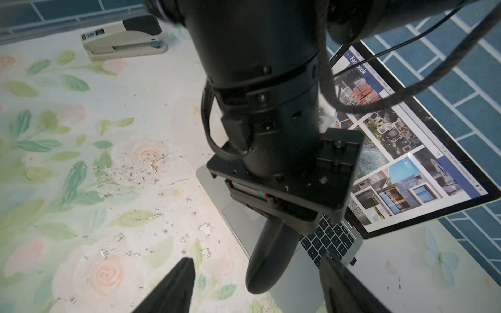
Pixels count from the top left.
Question: Compared with the jaws, is the wireless mouse receiver at x=353, y=261 on the left or the right? Reply in plain English.
Answer: From the hand's current position, the wireless mouse receiver at x=353, y=261 is to the right.

Question: Project the fingertip-to-wireless mouse receiver at x=353, y=261 vector onto the approach axis: how long is it, in inches? Reply in plain English.
Answer: Only counting the approach direction, the wireless mouse receiver at x=353, y=261 is forward of the fingertip plane by 6.8 in.

